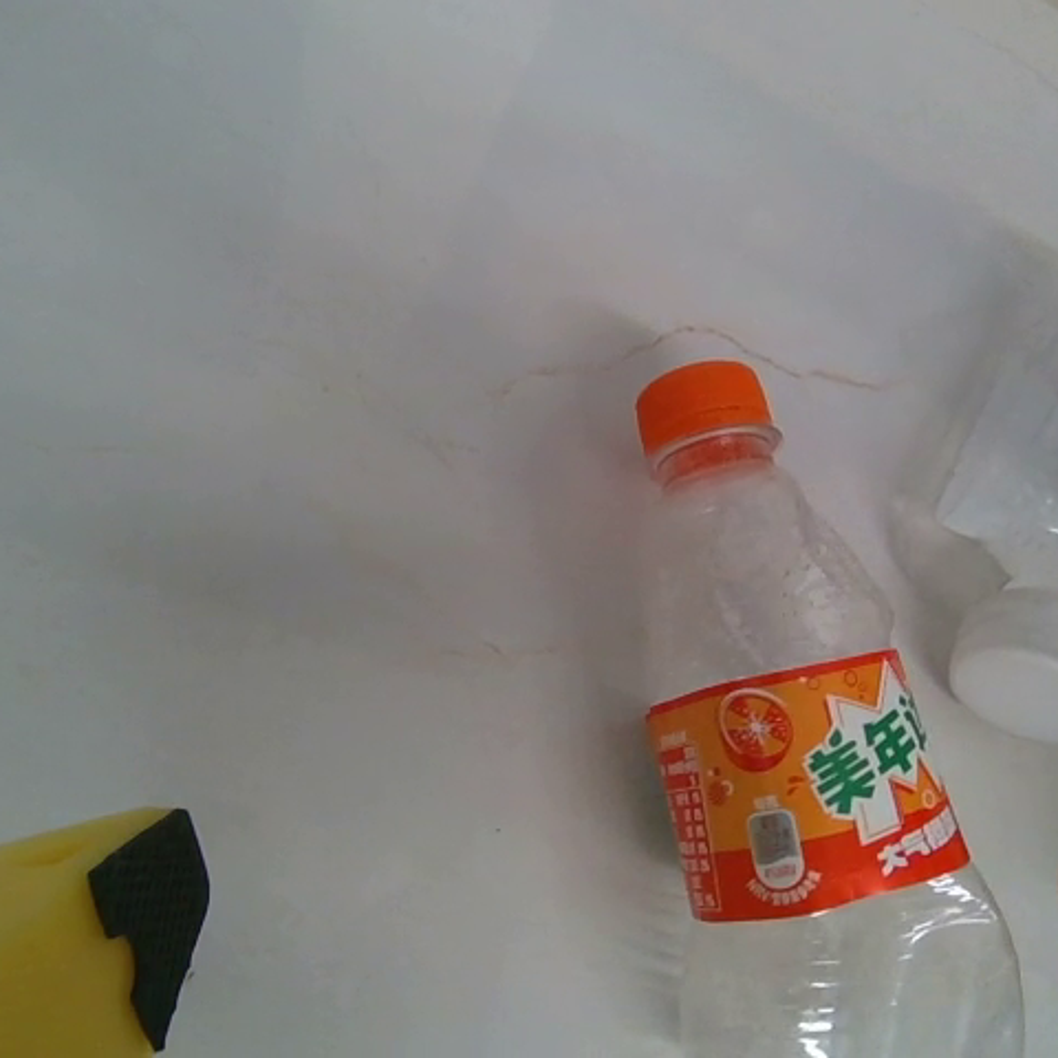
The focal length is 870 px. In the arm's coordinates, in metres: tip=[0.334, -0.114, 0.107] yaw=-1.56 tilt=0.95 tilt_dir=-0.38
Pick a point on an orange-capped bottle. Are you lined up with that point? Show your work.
Orange-capped bottle: at (792, 728)
Going straight down, the gripper lands at: (414, 870)
Error right in the image ≈ 0.057 m
Error up in the image ≈ 0.024 m
Image right, in the arm's axes = (cos(yaw), sin(yaw)) = (cos(-1.56), sin(-1.56)) = (0.011, -1.000)
Image up, in the arm's axes = (-sin(yaw), cos(yaw)) = (1.000, 0.011)
Move = error right × image right + error up × image up = 0.057 × (0.011, -1.000) + 0.024 × (1.000, 0.011) = (0.025, -0.057) m
New position = tip + move = (0.334, -0.114) + (0.025, -0.057) = (0.359, -0.171) m
Distance to move = √(0.025² + (-0.057)²) = 0.062 m
Lined up (within 0.02 m)? 0.062 ≥ 0.02, so no
